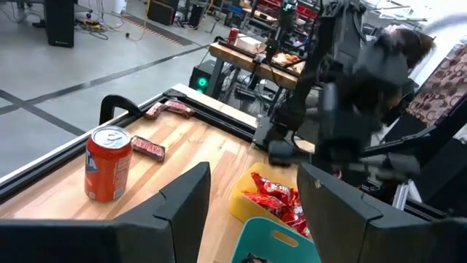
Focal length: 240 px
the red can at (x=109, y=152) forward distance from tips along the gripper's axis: 8.6 in.
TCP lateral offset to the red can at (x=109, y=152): 7.7 in left.
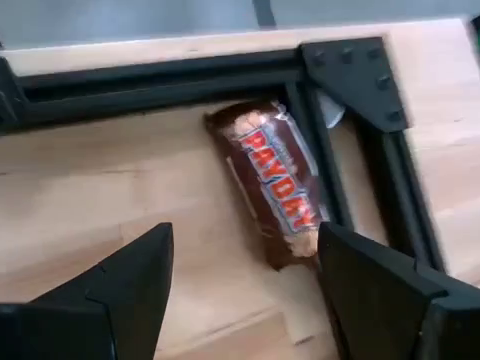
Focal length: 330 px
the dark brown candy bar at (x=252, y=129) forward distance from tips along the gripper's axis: 2.8 in.
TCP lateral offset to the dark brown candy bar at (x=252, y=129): 0.2 in right.
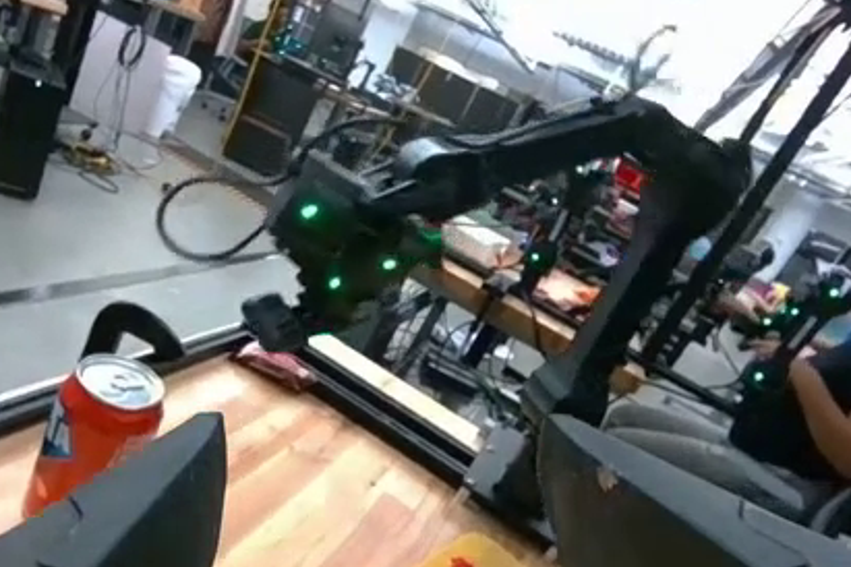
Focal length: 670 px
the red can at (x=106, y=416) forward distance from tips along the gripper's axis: 10.2 in.
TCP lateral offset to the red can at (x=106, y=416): 5.6 in left.
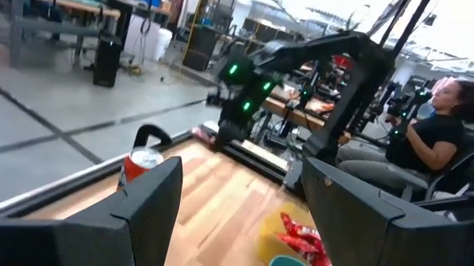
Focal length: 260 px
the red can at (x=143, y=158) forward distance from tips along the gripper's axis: 10.7 in.
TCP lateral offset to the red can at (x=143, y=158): 5.4 in left.
